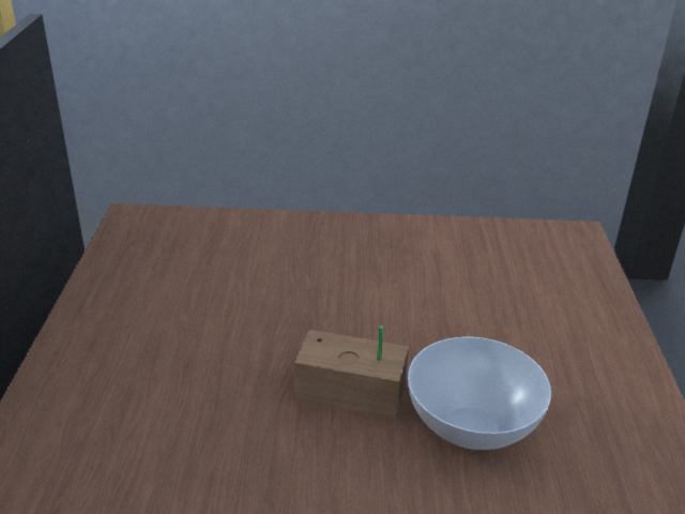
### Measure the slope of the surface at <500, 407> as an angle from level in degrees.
About 40 deg.

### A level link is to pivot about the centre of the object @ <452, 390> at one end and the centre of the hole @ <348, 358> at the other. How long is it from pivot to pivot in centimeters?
About 16.3 cm.

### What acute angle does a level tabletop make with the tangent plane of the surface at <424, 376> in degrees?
About 60 deg.

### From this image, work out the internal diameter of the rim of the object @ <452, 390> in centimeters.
About 16.5 cm.

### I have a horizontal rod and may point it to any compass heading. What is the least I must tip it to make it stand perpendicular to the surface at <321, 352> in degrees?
About 90 deg.

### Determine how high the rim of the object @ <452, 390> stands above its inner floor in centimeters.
About 7.3 cm.

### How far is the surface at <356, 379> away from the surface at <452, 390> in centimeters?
About 13.0 cm.

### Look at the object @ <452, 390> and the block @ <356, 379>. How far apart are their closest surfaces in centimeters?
About 1.1 cm.

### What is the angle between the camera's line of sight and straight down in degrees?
About 57 deg.

